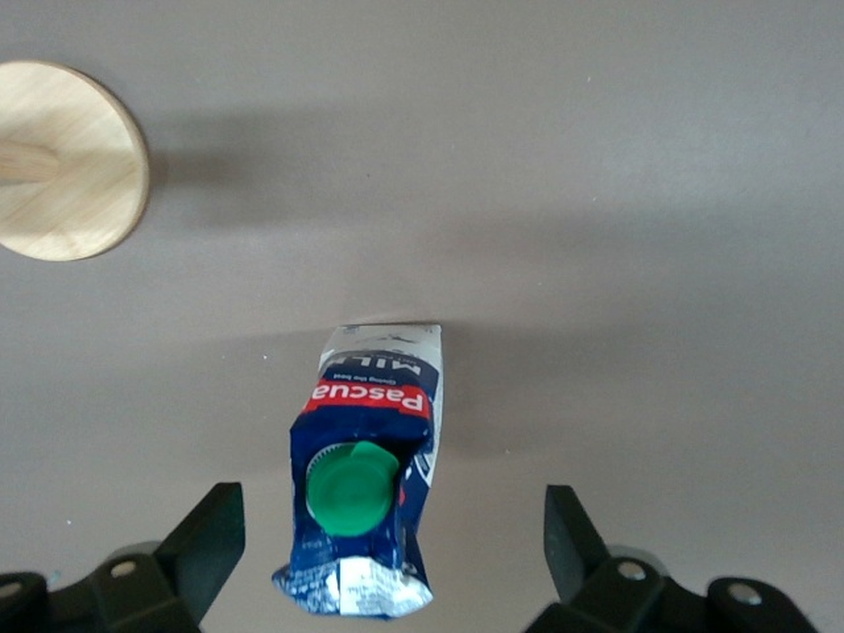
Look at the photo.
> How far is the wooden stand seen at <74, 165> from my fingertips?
0.320 m.
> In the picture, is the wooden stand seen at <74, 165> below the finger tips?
No.
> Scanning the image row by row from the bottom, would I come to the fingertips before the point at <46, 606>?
No.
